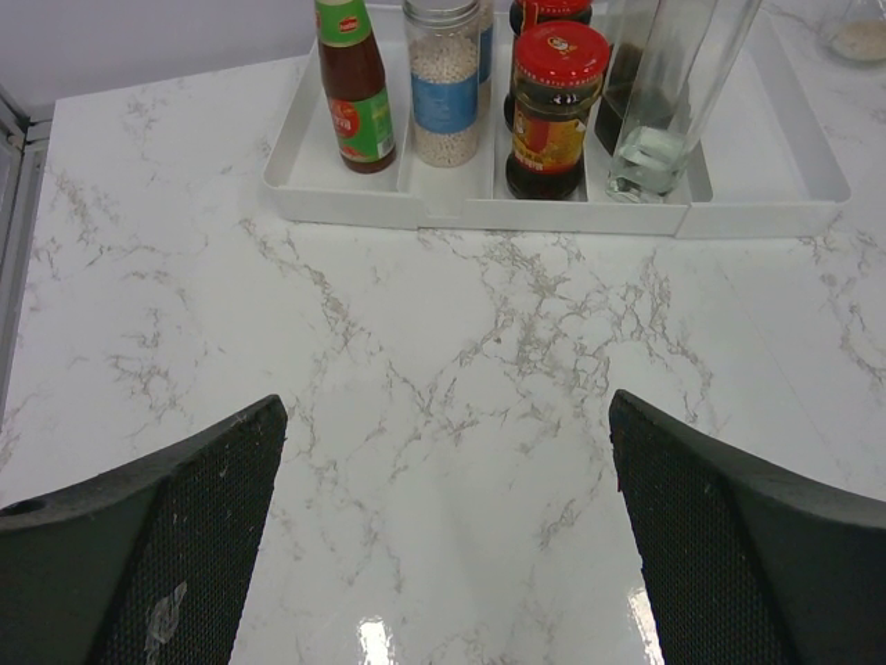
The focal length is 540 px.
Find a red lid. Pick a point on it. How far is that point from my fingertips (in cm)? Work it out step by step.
Where the fingertips would meet: at (444, 402), depth ≈ 14.9 cm
Red lid: at (561, 54), depth ≈ 37.4 cm
Ahead = object depth - fingertip depth = 37.4 - 14.9 = 22.5 cm
Right of the fingertips ≈ 7.9 cm
Down from the fingertips ≈ -21.3 cm
Straight-line distance = sqrt(ahead^2 + right^2 + down^2) = sqrt(22.5^2 + 7.9^2 + (-21.3)^2) = 32.0 cm
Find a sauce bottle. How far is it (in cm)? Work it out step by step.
Position in the image: (352, 68)
Edges: (326, 89), (384, 80)
Span in pixels = sqrt((384 - 326)^2 + (89 - 80)^2) = 59 px
Physical span ≈ 4.7 cm
Depth = focal length * physical span / span in pixels = 540 * 4.7 / 59 = 43.0 cm
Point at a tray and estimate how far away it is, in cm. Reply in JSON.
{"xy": [773, 183], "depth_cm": 49.3}
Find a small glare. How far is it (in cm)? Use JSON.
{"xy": [377, 643], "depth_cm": 33.2}
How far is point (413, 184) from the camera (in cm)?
50.4
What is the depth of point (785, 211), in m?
0.435
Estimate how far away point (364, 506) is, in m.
0.371
